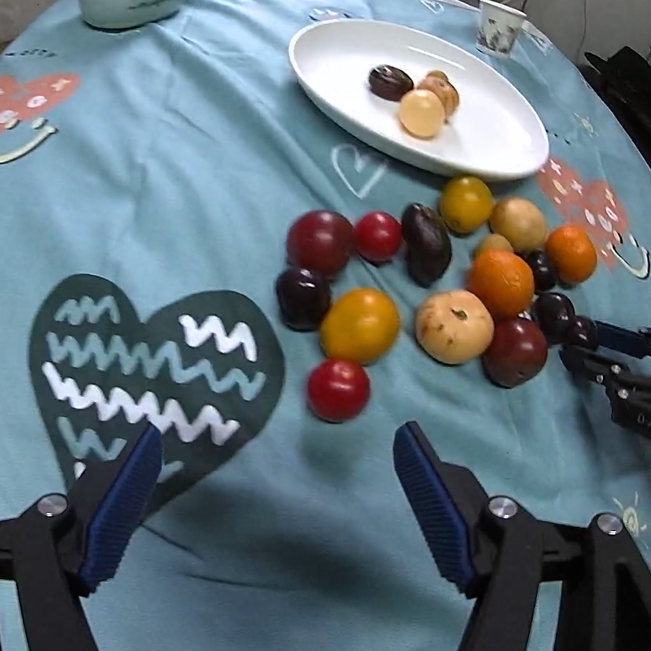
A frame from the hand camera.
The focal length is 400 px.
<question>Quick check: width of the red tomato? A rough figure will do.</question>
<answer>About 3 cm.</answer>
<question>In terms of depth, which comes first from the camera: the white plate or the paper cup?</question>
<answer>The white plate is nearer.</answer>
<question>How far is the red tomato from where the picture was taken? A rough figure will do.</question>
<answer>The camera is 18 cm from the red tomato.</answer>
